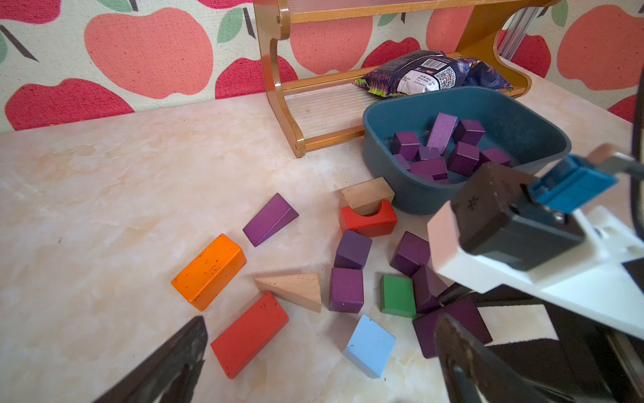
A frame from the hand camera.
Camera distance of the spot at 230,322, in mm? The camera sees the spot at 230,322 at a depth of 209 millimetres.
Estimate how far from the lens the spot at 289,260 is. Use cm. The range from the camera to the spot at 289,260 is 24.8 centimetres.
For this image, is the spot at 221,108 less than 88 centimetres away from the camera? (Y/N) Y
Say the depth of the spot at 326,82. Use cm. From the viewpoint of this photo, the spot at 326,82 is 45.2 centimetres away.
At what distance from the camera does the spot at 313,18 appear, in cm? Relative to the camera, the spot at 313,18 sits at a depth of 24.8 centimetres.
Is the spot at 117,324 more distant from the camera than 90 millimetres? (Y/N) Y
